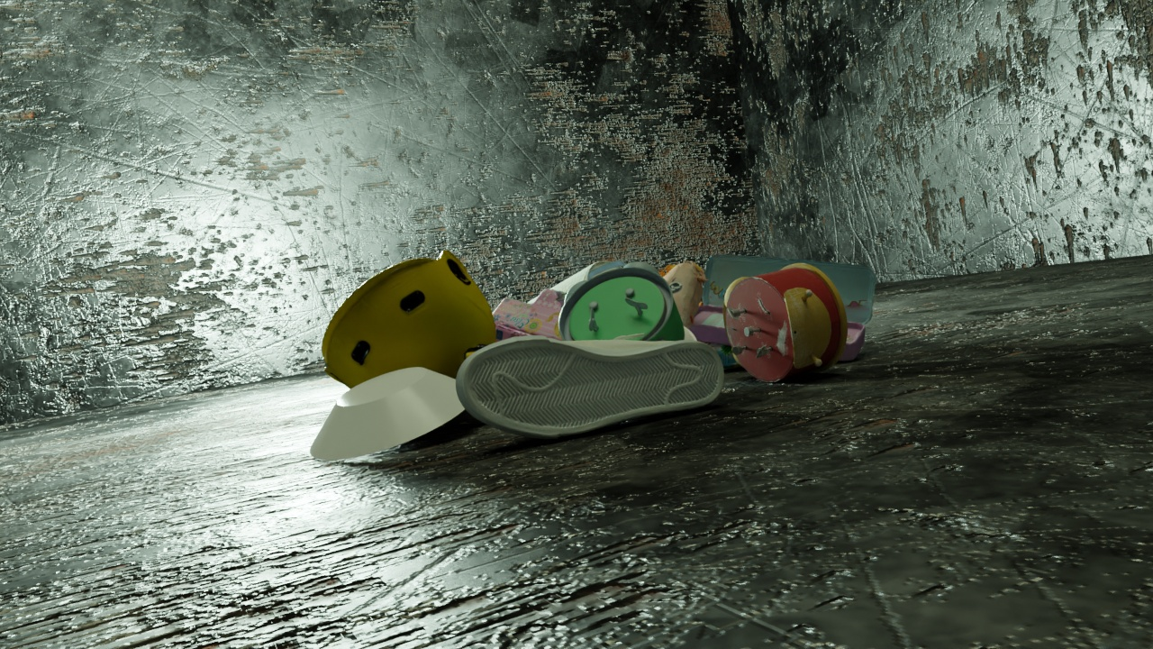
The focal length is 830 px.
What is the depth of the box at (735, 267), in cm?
101.1
